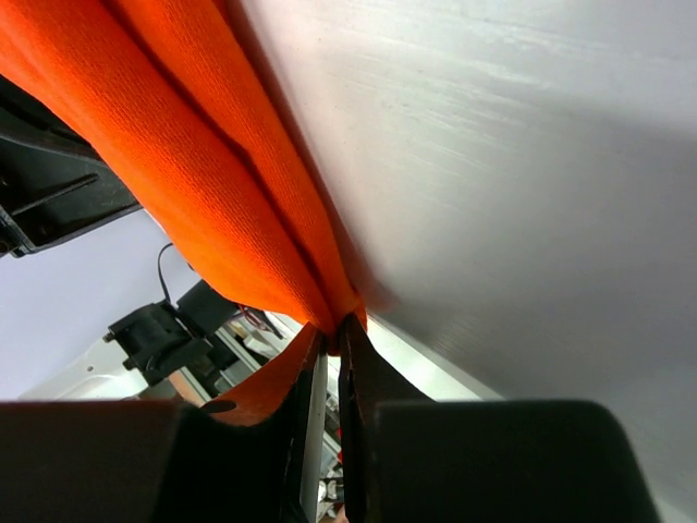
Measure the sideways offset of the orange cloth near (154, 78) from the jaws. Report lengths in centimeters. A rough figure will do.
Left: 3 cm.

